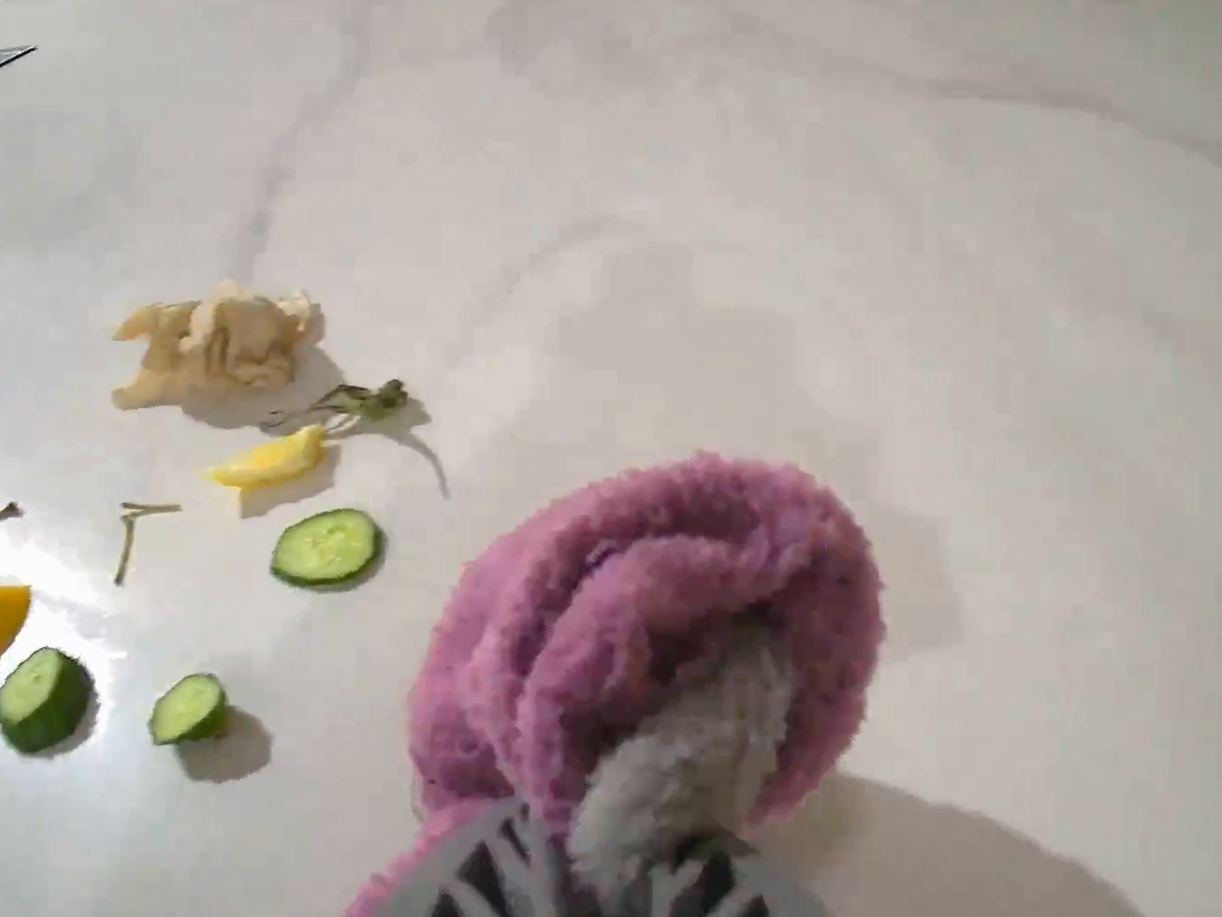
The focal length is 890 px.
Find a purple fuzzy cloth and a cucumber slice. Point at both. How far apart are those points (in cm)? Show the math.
Purple fuzzy cloth: at (611, 596), depth ≈ 9.5 cm
Cucumber slice: at (327, 546), depth ≈ 24.4 cm
Offset in the image plane ≈ 8.0 cm
Depth offset = 24.4 - 9.5 = 14.9 cm
Distance = √(offset in the image plane² + depth offset²) = √(8.0² + 14.9²) = 16.9 cm
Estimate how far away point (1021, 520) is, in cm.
22.8
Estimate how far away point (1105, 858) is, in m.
0.17
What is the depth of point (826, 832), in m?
0.18
